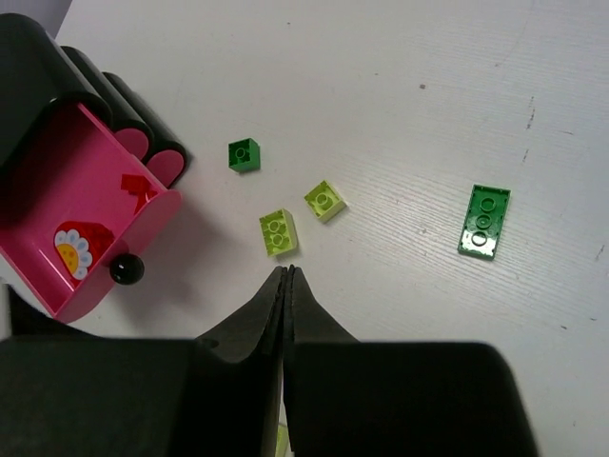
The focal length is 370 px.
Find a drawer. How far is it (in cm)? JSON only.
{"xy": [93, 171], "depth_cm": 38.2}
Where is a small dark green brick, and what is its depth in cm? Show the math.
Location: (245, 155)
Edge pixels: (244, 139), (244, 172)
Apparent size = 172 - 139 = 33 px
Actual size ~ 4.0 cm
Distance from the camera = focal length * actual size / apparent size = 370 * 4.0 / 33 = 44.8 cm
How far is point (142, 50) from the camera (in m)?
0.59
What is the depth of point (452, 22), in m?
0.40
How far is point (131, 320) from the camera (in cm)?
49.5
